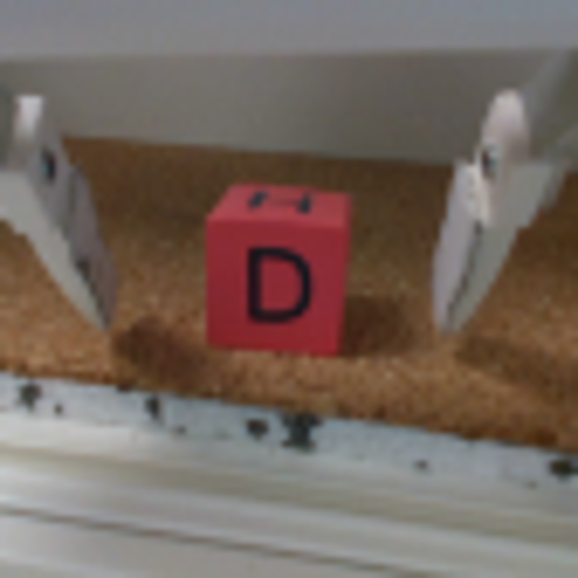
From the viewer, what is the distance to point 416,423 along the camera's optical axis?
154 mm

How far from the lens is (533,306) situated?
0.217 metres

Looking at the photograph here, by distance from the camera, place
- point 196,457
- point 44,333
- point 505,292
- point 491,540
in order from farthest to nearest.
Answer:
1. point 505,292
2. point 44,333
3. point 196,457
4. point 491,540

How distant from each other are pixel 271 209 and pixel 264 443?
2.21 inches

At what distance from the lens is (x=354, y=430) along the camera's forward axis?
0.521 feet

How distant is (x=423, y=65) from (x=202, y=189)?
0.520 feet

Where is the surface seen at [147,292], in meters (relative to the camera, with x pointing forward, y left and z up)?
(0.216, 0.044, -0.001)

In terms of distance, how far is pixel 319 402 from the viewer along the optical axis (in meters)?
0.160

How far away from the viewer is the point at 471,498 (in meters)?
0.149

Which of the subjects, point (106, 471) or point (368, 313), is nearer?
point (106, 471)

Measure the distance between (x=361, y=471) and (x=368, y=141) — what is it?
0.307 meters

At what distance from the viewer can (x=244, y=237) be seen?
171 millimetres

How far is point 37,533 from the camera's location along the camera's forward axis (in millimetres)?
138

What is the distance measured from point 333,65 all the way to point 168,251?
21.7cm

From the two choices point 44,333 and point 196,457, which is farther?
point 44,333

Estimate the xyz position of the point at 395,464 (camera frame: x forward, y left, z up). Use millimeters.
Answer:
(160, -22, -38)

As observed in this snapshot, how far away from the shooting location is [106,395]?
169 mm

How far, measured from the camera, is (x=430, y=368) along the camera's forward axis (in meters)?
0.177

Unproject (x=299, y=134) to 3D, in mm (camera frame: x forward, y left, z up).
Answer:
(441, -2, 95)

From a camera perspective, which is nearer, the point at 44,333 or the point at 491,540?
the point at 491,540

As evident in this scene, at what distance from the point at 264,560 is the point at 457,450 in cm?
4.9

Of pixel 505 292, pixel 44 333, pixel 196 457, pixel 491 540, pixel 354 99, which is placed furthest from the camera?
pixel 354 99

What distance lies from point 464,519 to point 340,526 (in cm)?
2.5
